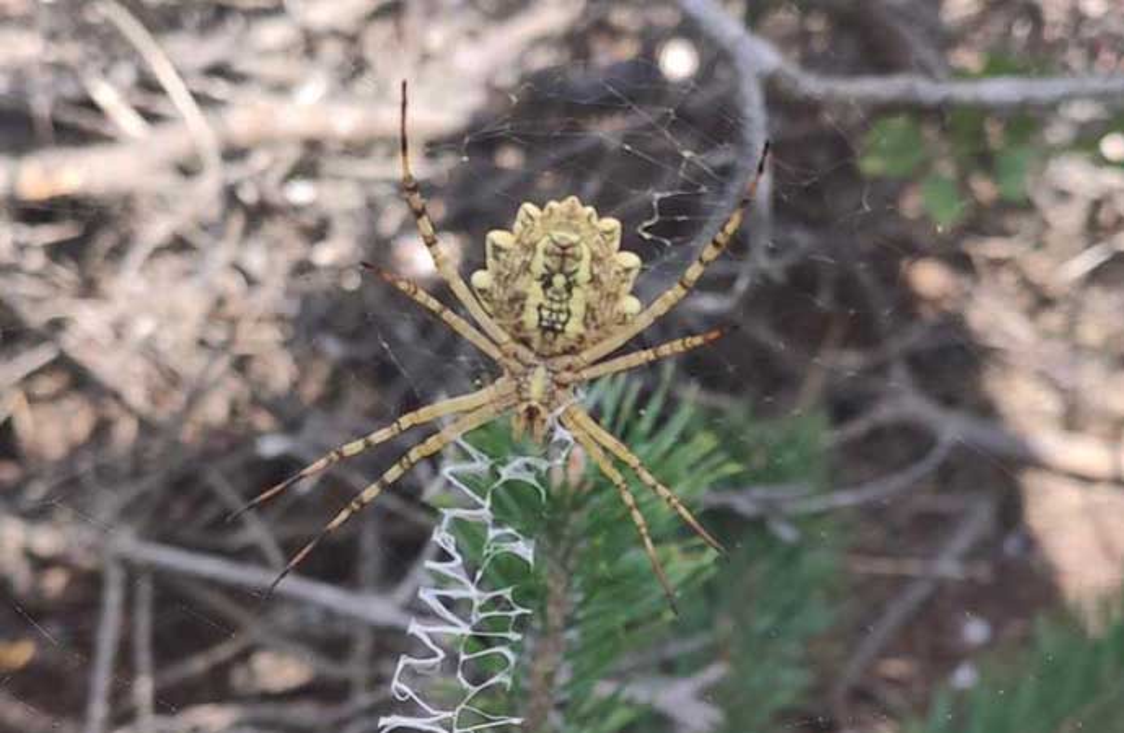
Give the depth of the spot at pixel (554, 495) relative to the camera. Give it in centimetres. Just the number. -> 16.2
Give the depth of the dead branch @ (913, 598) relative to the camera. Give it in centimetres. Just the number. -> 32.9
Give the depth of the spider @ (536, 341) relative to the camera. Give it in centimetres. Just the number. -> 18.3
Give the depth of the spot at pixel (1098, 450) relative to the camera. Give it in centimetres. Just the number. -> 33.3
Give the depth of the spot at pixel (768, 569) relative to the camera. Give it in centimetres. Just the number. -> 21.0
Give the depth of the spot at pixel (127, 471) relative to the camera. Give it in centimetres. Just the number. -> 30.5
